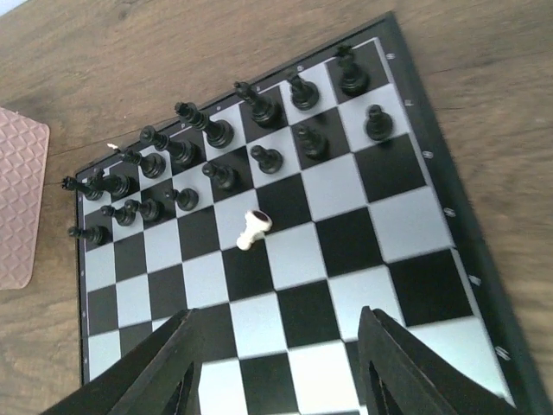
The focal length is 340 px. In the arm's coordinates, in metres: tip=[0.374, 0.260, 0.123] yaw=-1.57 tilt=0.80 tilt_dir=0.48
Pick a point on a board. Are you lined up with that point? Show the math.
Board: pixel (375, 229)
Going straight down, the gripper lands at: (354, 314)
Gap right in the picture ≈ 0.013 m
Gap up in the picture ≈ 0.042 m
Picture right, in the arm's axes = (cos(yaw), sin(yaw)) = (cos(-1.57), sin(-1.57)) = (0.001, -1.000)
Picture up, in the arm's axes = (-sin(yaw), cos(yaw)) = (1.000, 0.001)
Move = gap right · picture right + gap up · picture up = 0.013 · (0.001, -1.000) + 0.042 · (1.000, 0.001) = (0.042, -0.013) m
New position = tip + move = (0.374, 0.260) + (0.042, -0.013) = (0.416, 0.247) m
Distance to move = √(0.042² + (-0.013)²) = 0.044 m
Lined up (within 0.02 m)? 0.044 ≥ 0.02, so no
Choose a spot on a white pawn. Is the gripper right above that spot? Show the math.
White pawn: pixel (257, 222)
Going straight down, the gripper lands at: (354, 314)
Gap right in the picture ≈ -0.049 m
Gap up in the picture ≈ 0.049 m
Picture right, in the arm's axes = (cos(yaw), sin(yaw)) = (cos(-1.57), sin(-1.57)) = (0.001, -1.000)
Picture up, in the arm's axes = (-sin(yaw), cos(yaw)) = (1.000, 0.001)
Move = gap right · picture right + gap up · picture up = -0.049 · (0.001, -1.000) + 0.049 · (1.000, 0.001) = (0.049, 0.049) m
New position = tip + move = (0.374, 0.260) + (0.049, 0.049) = (0.423, 0.309) m
Distance to move = √(0.049² + 0.049²) = 0.069 m
Lined up (within 0.02 m)? 0.069 ≥ 0.02, so no
